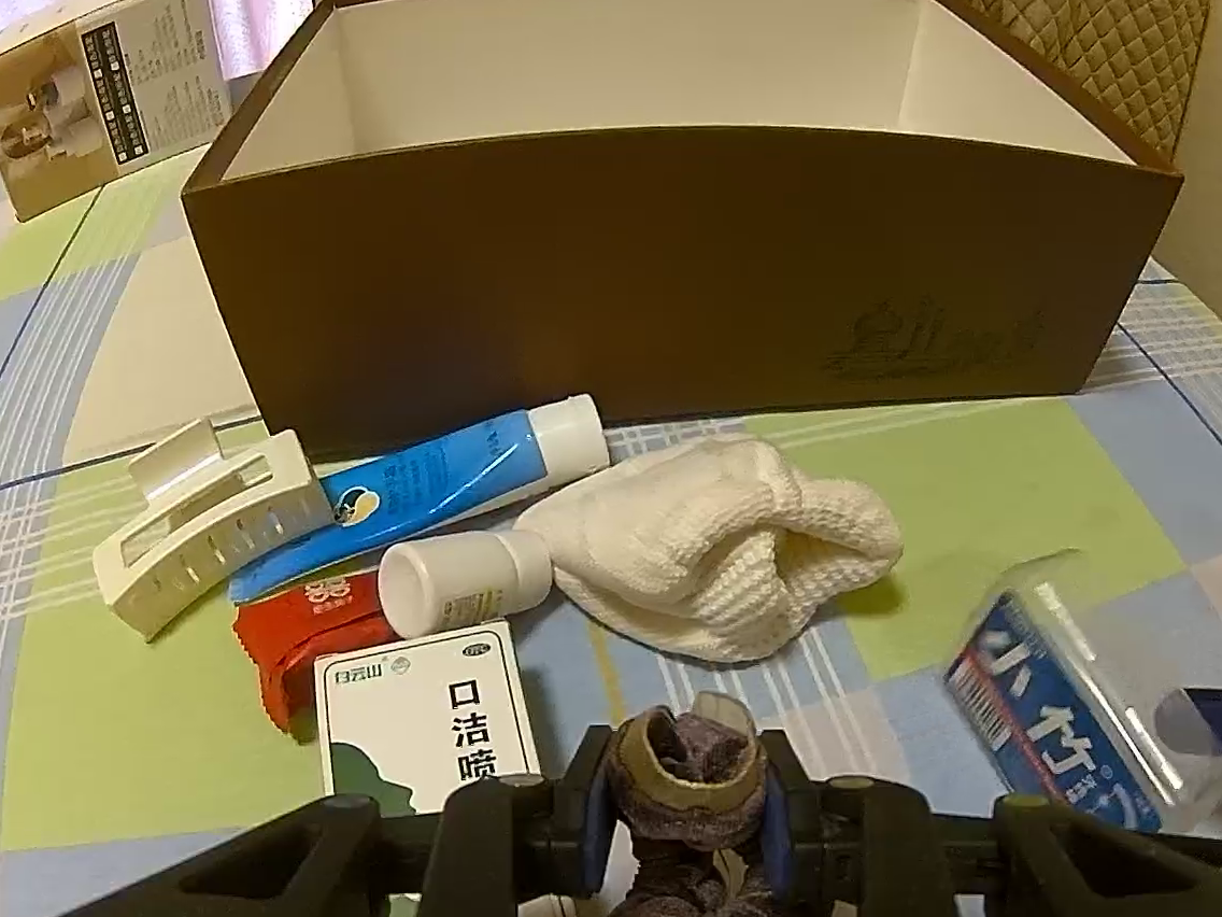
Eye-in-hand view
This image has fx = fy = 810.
### Which direction, right or left, in the image should the red packet at (304, 622) be carried to place it onto the dark purple scrunchie?
Right

### If the camera panned right, would the green-and-white carton at (426, 728)'s distance from the centre of the view grow?
Yes

### Pick the item nearer the photo's left edge: the dark purple scrunchie or the small white bottle at (463, 580)?
The small white bottle

### Scrolling through this picture from its lower end, which of the dark purple scrunchie or the blue toothpaste tube do you come across first?
The dark purple scrunchie

### Which direction should the blue toothpaste tube be pushed, toward the camera or away from the camera, so it ends up the same distance from the lens as the dark purple scrunchie?
Toward the camera

### Which thirds line could the green-and-white carton at (426, 728) reach without crossing the centre of the frame: right or left?
Left

